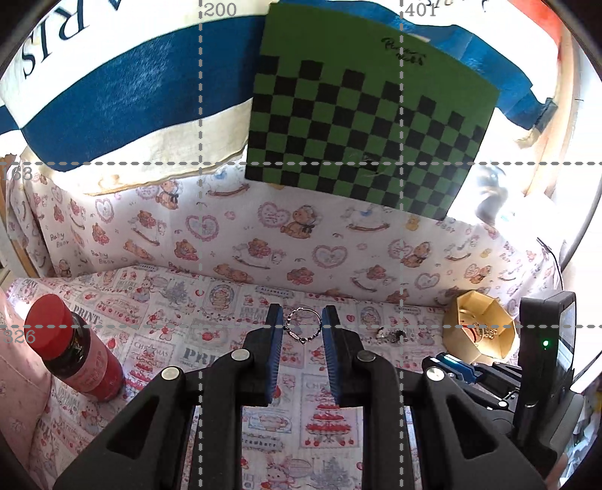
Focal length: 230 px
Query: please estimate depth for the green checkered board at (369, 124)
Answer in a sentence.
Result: The range from the camera to the green checkered board at (369, 124) is 12.8cm.
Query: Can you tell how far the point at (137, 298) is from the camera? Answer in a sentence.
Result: The distance between the lens and the point at (137, 298) is 21.4cm.
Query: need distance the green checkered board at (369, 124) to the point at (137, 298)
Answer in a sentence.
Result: The straight-line distance between the green checkered board at (369, 124) and the point at (137, 298) is 28.0cm.
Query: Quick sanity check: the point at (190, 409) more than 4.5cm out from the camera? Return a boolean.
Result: true
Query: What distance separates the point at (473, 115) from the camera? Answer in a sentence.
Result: The camera sees the point at (473, 115) at a depth of 10.9cm.
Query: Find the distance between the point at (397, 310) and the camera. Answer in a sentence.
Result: The range from the camera to the point at (397, 310) is 26.9cm.
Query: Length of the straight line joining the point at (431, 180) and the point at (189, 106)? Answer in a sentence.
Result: Going straight from the point at (431, 180) to the point at (189, 106) covers 17.7cm.
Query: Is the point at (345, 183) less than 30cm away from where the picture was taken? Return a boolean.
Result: true
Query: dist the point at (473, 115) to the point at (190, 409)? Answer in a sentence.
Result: The segment joining the point at (473, 115) and the point at (190, 409) has a length of 23.1cm.
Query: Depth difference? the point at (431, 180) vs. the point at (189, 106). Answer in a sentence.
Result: The distance from the camera to the point at (431, 180) exceeds that to the point at (189, 106) by 4.2cm.
